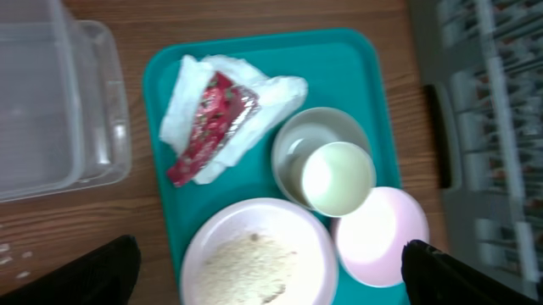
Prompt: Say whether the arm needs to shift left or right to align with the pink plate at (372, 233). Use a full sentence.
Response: Relative to the gripper, the pink plate at (372, 233) is on the right.

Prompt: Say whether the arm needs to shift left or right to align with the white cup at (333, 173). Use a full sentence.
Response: Relative to the gripper, the white cup at (333, 173) is on the right.

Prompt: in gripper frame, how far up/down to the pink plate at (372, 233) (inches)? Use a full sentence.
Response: The up/down move of the end effector in its own frame that lines it up with the pink plate at (372, 233) is 7.4 inches down.

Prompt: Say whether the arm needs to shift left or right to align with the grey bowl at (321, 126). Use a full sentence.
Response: Relative to the gripper, the grey bowl at (321, 126) is on the right.

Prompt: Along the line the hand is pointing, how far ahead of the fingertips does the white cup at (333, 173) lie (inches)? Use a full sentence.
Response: To be level with the white cup at (333, 173), the gripper must still advance 6.9 inches.

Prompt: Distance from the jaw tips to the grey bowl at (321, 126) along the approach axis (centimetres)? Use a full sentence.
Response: In the gripper's forward direction, the gap from the tips to the grey bowl at (321, 126) measures 26.2 centimetres.

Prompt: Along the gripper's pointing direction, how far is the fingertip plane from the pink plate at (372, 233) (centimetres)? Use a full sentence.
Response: The approach-axis offset between the TCP and the pink plate at (372, 233) is 21.4 centimetres.

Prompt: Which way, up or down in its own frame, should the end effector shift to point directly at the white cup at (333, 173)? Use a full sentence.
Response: In the gripper's frame, the vertical direction toward the white cup at (333, 173) is down.

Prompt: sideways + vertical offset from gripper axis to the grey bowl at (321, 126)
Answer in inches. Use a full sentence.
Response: To line the gripper up with the grey bowl at (321, 126) in its own frame, it should move 2.4 inches right and 2.1 inches down.

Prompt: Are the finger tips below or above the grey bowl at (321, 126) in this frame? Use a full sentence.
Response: The finger tips appear below the grey bowl at (321, 126) in the frame.

